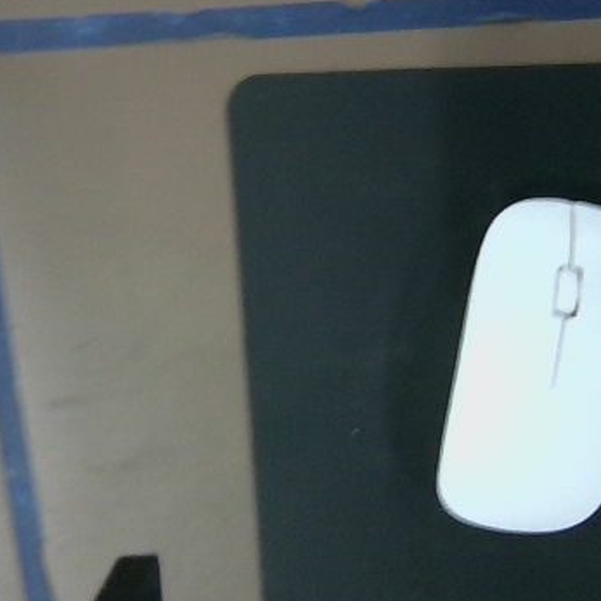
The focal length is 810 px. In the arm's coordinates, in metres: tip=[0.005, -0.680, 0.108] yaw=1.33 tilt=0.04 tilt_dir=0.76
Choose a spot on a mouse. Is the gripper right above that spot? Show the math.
Mouse: at (558, 312)
Where the gripper would land: (365, 404)
Gap right in the image ≈ 0.059 m
Gap up in the image ≈ 0.034 m
Image right, in the arm's axes = (cos(yaw), sin(yaw)) = (cos(1.33), sin(1.33)) = (0.238, 0.971)
Image up, in the arm's axes = (-sin(yaw), cos(yaw)) = (-0.971, 0.238)
Move = gap right · image right + gap up · image up = 0.059 · (0.238, 0.971) + 0.034 · (-0.971, 0.238) = (-0.019, 0.065) m
Goal = tip + move = (0.005, -0.680) + (-0.019, 0.065) = (-0.014, -0.615) m
Length of the move = √((-0.019)² + 0.065²) = 0.068 m
Lined up (within 0.02 m)? 0.068 ≥ 0.02, so no
